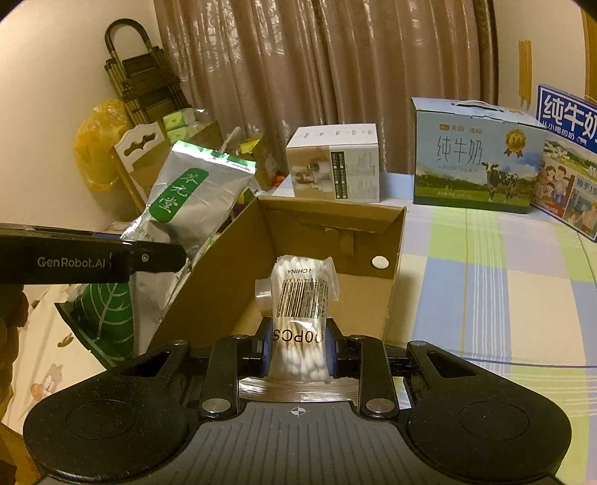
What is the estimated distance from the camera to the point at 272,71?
1.27 m

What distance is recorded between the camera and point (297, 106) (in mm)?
1400

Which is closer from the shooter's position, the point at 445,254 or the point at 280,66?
the point at 445,254

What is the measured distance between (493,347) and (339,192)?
0.41 m

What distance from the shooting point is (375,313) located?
36.2cm

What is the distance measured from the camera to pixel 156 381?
0.200 feet

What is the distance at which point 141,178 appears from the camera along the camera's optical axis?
1.03m

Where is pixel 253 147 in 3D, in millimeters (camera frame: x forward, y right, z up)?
(1015, -176, 427)

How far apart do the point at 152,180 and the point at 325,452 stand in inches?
48.33

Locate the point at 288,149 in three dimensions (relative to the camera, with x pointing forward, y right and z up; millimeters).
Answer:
(512, -19, 210)

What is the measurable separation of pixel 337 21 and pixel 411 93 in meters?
0.52

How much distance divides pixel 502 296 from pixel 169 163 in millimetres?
448

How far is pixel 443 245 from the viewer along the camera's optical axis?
0.43 meters

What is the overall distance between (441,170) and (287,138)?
1.26m

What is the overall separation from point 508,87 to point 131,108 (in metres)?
1.91

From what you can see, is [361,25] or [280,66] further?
[280,66]

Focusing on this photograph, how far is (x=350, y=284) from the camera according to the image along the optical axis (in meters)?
0.41

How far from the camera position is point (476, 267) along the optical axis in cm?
38.3

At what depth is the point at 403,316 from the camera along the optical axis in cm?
35.2

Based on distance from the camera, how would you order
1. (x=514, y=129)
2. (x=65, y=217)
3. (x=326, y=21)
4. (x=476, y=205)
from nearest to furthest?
(x=514, y=129), (x=476, y=205), (x=326, y=21), (x=65, y=217)

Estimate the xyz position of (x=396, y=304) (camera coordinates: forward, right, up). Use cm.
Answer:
(36.9, 13.8, -6.6)

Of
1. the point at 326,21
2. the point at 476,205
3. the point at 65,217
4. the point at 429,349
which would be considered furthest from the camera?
the point at 65,217

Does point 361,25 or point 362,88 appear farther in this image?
point 362,88
